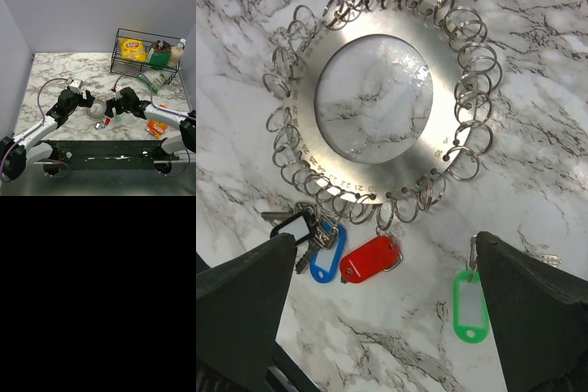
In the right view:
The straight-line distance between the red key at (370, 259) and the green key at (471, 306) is 73 mm.
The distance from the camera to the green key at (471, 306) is 204 mm.
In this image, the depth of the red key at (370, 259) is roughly 223 mm.
